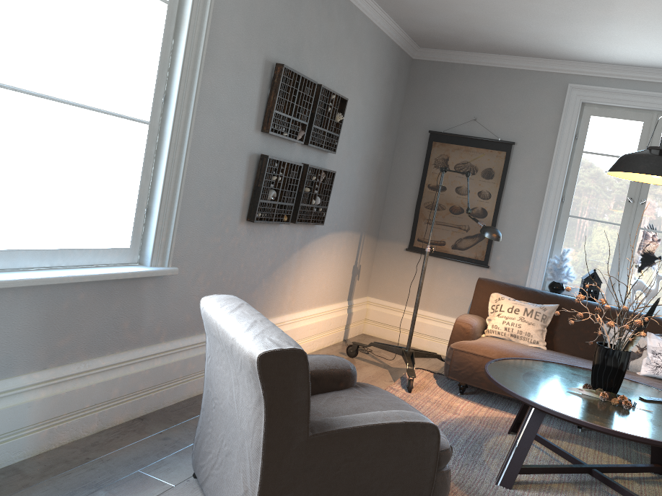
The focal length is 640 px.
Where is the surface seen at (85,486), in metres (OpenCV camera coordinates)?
(-0.95, 0.93, 2.51)

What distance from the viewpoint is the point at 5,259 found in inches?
96.6

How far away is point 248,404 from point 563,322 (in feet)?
11.2

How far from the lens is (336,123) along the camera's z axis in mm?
4689

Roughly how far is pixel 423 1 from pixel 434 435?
130 inches

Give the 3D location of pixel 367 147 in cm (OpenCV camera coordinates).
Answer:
(31, -85, 542)

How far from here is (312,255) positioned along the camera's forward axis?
16.0 feet

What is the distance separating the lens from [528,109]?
5.58m

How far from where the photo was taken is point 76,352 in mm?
2840

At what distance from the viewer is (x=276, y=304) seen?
449 centimetres

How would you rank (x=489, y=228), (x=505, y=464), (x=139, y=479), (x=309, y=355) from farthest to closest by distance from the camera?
(x=489, y=228) → (x=505, y=464) → (x=309, y=355) → (x=139, y=479)

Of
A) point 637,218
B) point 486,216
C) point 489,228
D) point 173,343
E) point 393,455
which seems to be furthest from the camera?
point 486,216

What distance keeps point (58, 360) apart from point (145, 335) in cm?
54

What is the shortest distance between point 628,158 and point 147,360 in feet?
8.70

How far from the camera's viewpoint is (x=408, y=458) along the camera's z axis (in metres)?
2.29

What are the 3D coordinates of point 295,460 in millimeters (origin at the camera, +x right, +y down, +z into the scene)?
(-116, 696, 2099)

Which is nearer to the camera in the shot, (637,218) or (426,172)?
(637,218)

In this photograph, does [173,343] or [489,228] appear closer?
[173,343]

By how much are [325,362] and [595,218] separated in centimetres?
349

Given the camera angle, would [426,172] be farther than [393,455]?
Yes

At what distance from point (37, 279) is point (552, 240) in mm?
4349

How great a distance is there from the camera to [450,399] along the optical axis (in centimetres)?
446

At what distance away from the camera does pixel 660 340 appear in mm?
4404
